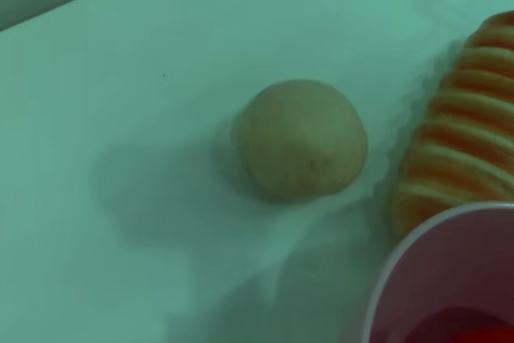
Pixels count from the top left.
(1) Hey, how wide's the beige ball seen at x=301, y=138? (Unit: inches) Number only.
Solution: 2.4
